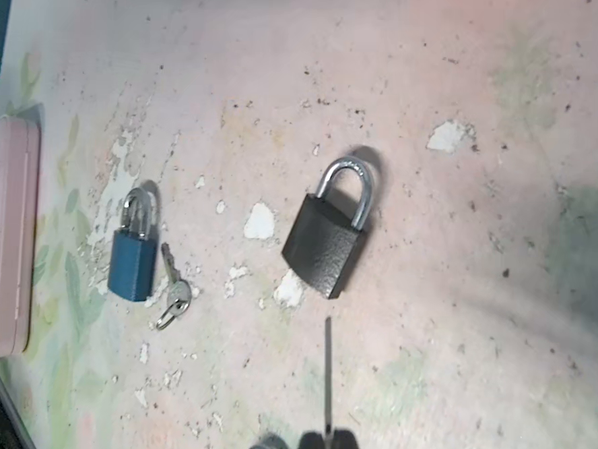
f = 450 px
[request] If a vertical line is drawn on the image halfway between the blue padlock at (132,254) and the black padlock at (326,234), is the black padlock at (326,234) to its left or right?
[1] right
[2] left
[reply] [1] right
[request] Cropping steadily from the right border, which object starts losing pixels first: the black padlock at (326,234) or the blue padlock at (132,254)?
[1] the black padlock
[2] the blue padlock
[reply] [1] the black padlock
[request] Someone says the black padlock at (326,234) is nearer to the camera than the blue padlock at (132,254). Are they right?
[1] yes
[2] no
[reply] [1] yes
